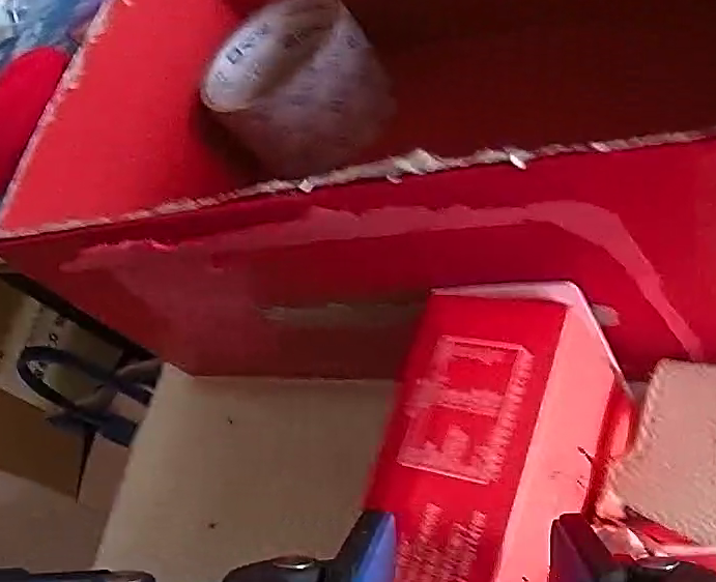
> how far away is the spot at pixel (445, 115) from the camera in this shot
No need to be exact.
0.37 m, roughly.
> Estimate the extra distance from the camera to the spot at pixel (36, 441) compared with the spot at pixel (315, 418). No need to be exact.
The spot at pixel (36, 441) is 1.03 m farther back.
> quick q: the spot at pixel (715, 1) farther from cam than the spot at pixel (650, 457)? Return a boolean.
True
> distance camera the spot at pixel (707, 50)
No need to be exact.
The camera is 0.31 m from the spot at pixel (707, 50).
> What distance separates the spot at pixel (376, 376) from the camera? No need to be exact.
Roughly 0.31 m.
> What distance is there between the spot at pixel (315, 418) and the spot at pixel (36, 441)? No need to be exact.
Roughly 1.21 m in a straight line.
